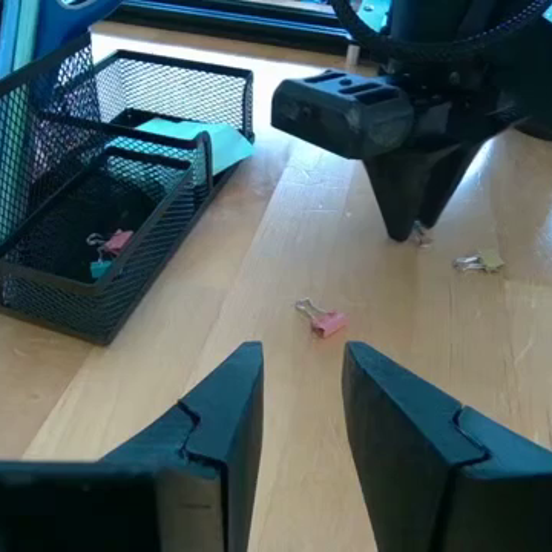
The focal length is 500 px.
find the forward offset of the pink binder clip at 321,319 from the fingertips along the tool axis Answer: 12.5cm
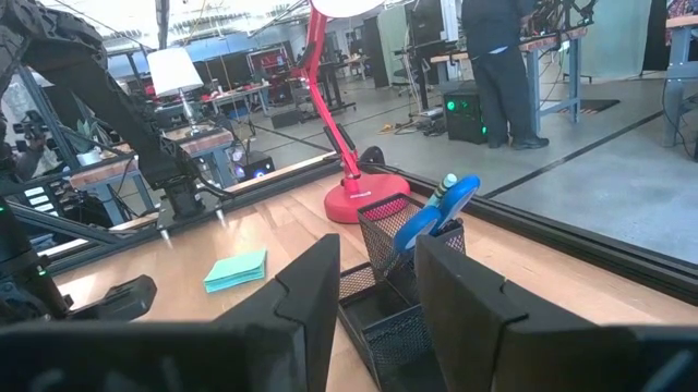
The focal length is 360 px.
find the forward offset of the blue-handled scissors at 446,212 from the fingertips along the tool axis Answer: 12.6cm
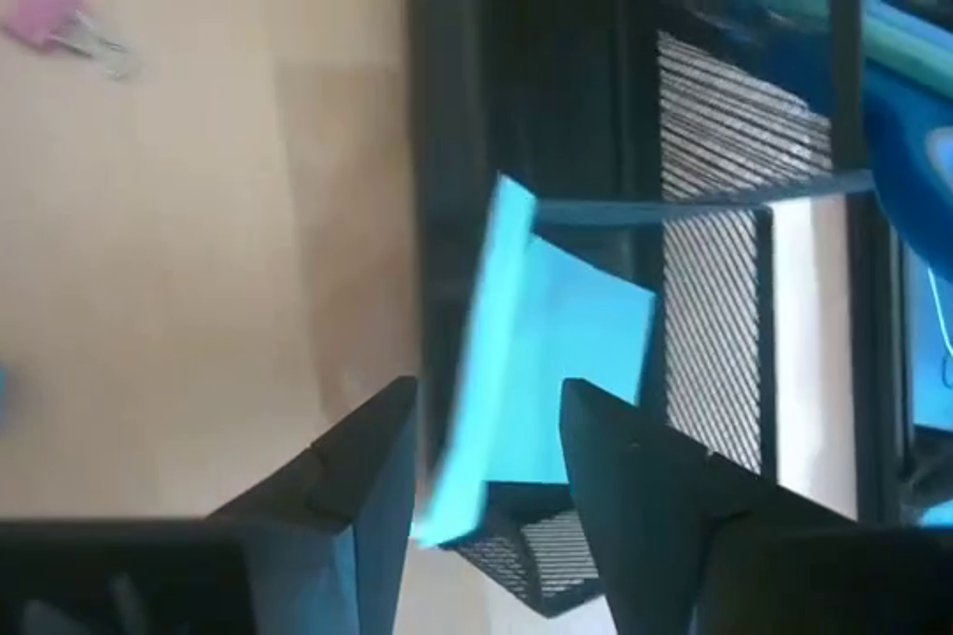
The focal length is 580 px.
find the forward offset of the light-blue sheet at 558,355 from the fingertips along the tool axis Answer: 8.9cm
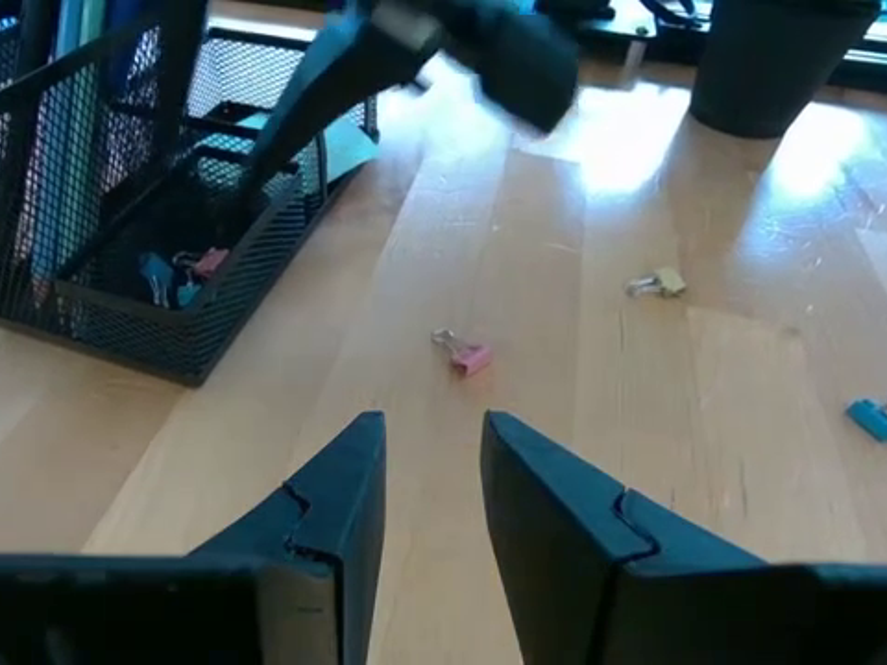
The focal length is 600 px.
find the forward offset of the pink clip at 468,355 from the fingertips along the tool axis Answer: 12.4cm
